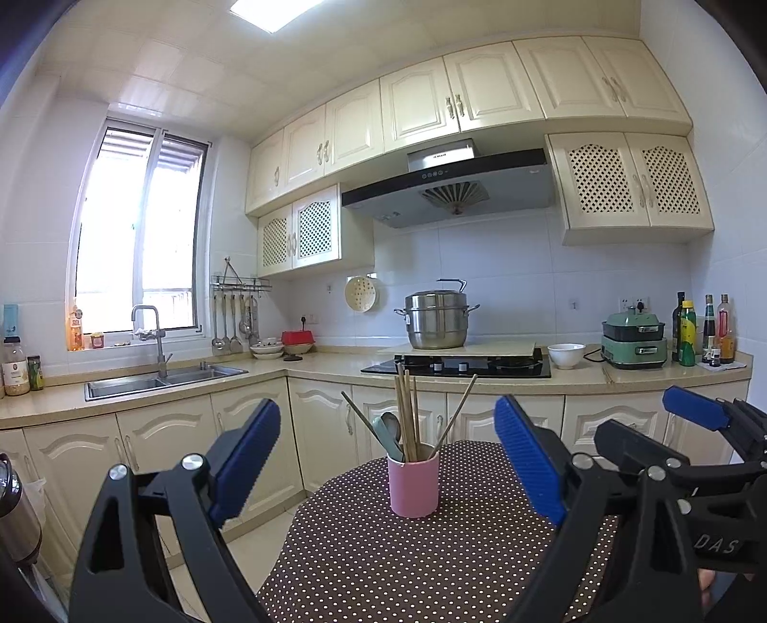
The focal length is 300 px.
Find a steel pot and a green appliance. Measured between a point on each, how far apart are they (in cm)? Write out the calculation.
Steel pot: at (435, 314), depth ≈ 105.8 cm
Green appliance: at (632, 338), depth ≈ 68.3 cm
Difference in the image plane ≈ 60.1 cm
Depth difference = 105.8 - 68.3 = 37.5 cm
Straight-line distance = √(difference in the image plane² + depth difference²) = √(60.1² + 37.5²) = 70.8 cm
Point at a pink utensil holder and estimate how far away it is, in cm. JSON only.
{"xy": [413, 483], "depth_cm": 36.6}
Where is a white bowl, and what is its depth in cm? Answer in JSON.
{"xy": [565, 355], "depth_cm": 83.7}
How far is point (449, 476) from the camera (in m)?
0.47
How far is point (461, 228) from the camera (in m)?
1.29
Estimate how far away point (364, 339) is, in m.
1.55
